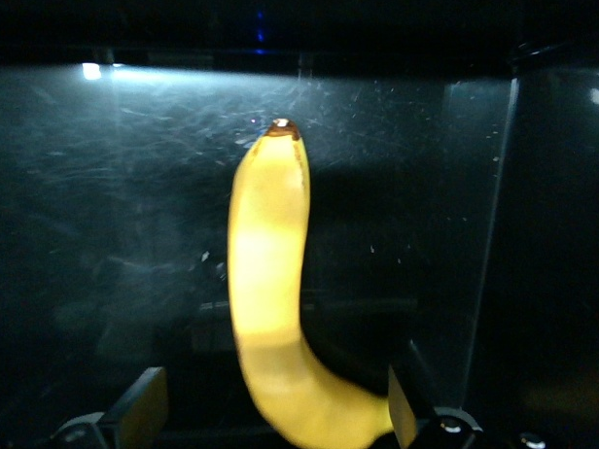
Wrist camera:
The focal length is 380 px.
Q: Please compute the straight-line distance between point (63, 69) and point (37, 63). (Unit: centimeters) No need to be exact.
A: approx 1 centimeter
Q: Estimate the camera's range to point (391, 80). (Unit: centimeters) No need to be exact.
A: 19 centimeters.
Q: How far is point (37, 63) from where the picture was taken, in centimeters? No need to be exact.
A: Close to 17 centimeters.
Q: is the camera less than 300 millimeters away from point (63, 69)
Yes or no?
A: Yes
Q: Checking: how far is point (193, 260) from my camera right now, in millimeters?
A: Close to 202 millimeters.
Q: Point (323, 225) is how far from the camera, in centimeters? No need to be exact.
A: Close to 20 centimeters.
